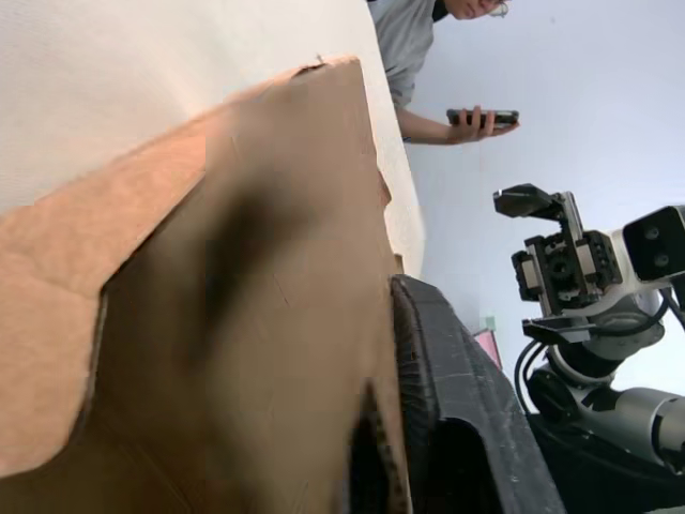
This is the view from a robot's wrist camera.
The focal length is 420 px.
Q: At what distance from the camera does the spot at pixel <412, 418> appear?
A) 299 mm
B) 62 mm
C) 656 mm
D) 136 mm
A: B
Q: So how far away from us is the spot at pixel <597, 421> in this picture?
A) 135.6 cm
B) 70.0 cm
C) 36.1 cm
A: C
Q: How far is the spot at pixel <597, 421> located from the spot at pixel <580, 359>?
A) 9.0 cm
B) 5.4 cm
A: B
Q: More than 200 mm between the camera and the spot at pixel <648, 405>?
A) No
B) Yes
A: B
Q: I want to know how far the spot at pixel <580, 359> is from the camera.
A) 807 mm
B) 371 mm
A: B
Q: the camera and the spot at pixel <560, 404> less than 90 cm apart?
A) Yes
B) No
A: A
